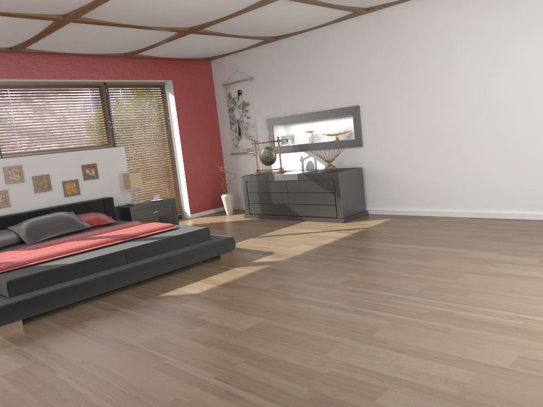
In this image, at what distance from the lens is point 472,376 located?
206cm

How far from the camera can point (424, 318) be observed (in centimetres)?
273

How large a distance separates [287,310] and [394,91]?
3.49 m

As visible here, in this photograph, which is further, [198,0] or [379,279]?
[198,0]

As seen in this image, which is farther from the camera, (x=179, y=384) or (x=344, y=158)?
(x=344, y=158)

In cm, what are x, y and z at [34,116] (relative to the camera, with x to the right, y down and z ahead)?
(-293, -108, 598)

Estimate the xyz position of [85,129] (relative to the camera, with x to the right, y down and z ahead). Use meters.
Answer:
(-2.48, -0.99, 6.46)

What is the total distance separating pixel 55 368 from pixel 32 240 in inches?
105

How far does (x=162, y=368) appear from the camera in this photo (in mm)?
2474

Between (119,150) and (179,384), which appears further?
(119,150)

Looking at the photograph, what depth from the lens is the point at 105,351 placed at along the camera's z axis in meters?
2.76

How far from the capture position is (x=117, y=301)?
369cm

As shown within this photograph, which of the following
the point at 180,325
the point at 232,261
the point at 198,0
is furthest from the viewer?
the point at 232,261

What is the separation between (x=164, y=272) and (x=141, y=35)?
8.84 ft

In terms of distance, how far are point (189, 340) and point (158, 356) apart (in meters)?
0.23

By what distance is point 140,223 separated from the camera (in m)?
5.23

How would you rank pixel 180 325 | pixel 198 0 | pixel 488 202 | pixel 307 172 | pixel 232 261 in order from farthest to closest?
pixel 307 172
pixel 488 202
pixel 232 261
pixel 198 0
pixel 180 325

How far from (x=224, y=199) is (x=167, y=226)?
8.43 feet

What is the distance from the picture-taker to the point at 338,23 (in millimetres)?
5993

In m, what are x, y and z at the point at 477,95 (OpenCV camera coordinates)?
(2.13, -1.12, 5.00)

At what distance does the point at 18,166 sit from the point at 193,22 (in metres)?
2.63

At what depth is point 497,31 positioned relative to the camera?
4768 millimetres

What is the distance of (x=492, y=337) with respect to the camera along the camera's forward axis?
7.89 feet
